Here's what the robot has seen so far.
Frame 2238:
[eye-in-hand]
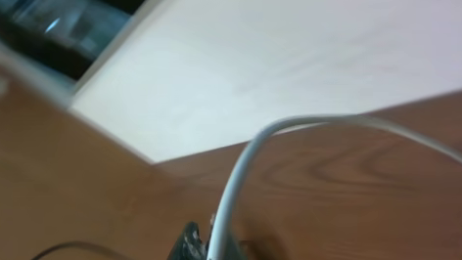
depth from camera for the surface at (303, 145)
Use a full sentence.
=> The image puts the surface at (303, 145) at a depth of 62.4 centimetres.
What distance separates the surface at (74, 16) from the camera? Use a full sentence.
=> In camera coordinates, the surface at (74, 16) has a depth of 67.9 centimetres.
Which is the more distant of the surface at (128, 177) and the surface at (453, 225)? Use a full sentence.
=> Between the surface at (128, 177) and the surface at (453, 225), the more distant from the lens is the surface at (128, 177).
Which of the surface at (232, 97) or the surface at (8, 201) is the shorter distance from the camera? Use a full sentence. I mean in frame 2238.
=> In the comparison between the surface at (232, 97) and the surface at (8, 201), the closer to the camera is the surface at (232, 97).
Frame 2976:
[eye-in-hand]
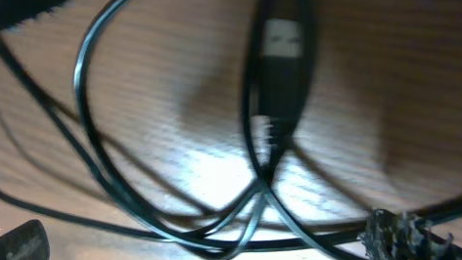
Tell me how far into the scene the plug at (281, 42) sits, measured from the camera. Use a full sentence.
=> From the viewpoint of this photo, the plug at (281, 42) is 11.7 centimetres away.
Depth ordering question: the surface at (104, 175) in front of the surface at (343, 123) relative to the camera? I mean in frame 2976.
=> no
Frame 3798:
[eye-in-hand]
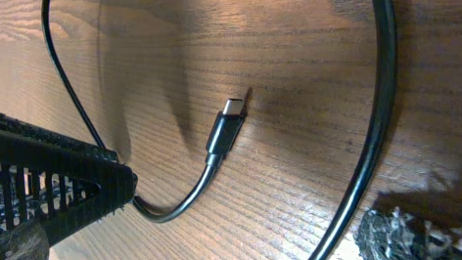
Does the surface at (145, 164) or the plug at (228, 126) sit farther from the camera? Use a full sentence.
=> Between the surface at (145, 164) and the plug at (228, 126), the one lying at greater depth is the surface at (145, 164).
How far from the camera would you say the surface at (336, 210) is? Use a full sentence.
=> The surface at (336, 210) appears at a camera distance of 10.8 centimetres.
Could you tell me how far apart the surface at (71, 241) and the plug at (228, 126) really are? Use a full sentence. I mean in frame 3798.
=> The surface at (71, 241) and the plug at (228, 126) are 24.3 centimetres apart.
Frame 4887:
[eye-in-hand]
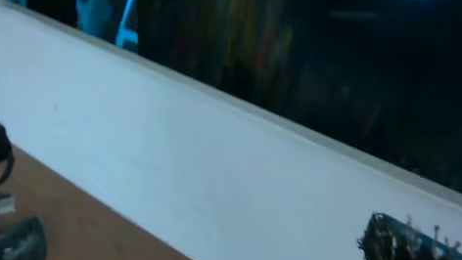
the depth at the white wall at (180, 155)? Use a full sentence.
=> The camera's distance to the white wall at (180, 155) comes out to 70.5 centimetres.
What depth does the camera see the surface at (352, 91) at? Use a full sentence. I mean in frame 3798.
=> The surface at (352, 91) appears at a camera distance of 10.3 centimetres.
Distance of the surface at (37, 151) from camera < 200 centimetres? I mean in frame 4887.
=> yes
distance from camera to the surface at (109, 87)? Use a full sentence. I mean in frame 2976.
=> The estimated depth of the surface at (109, 87) from the camera is 14.4 centimetres.
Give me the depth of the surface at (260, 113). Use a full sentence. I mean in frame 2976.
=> Relative to the camera, the surface at (260, 113) sits at a depth of 12.2 centimetres.
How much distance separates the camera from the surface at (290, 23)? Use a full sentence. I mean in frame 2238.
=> The z-distance from the camera to the surface at (290, 23) is 46.8 centimetres.
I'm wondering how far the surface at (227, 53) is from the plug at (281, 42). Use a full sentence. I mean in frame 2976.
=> The direct distance between the plug at (281, 42) and the surface at (227, 53) works out to 2.1 centimetres.
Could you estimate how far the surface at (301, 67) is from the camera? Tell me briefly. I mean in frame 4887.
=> The surface at (301, 67) is at a depth of 65.0 centimetres.
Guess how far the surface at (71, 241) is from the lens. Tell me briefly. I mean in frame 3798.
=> The surface at (71, 241) sits 28.8 centimetres from the camera.
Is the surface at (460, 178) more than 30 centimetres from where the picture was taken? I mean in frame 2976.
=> no
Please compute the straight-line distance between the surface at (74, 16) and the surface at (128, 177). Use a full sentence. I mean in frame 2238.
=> The distance from the surface at (74, 16) to the surface at (128, 177) is 55.3 centimetres.
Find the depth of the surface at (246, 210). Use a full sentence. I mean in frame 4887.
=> Along the camera's viewing axis, the surface at (246, 210) is 67.0 centimetres out.
